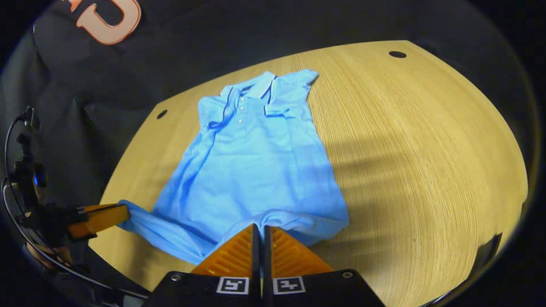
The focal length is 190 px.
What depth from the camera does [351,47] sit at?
0.466m

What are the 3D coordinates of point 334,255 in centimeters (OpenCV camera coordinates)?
(6.9, 12.7, 16.8)

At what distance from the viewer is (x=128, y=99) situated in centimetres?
60.2

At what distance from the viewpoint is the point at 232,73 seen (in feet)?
2.010

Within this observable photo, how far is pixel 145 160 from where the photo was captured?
0.421 meters

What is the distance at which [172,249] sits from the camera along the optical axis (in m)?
0.185

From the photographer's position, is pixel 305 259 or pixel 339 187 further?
pixel 339 187

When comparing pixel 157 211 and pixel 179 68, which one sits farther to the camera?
pixel 179 68

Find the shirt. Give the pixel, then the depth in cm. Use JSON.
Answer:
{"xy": [251, 166], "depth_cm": 28.3}

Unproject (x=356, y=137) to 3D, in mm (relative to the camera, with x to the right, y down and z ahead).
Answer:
(126, -26, 261)

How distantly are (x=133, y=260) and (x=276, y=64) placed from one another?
690 millimetres

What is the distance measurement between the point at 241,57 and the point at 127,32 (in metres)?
0.443

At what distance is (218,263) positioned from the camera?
3.34 inches

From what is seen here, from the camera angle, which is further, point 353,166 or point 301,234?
point 353,166

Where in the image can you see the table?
(436, 166)

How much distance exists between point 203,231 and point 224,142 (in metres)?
0.190

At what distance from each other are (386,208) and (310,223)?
0.107 m

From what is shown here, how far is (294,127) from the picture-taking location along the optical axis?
1.005 ft

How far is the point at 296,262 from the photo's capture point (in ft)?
0.296
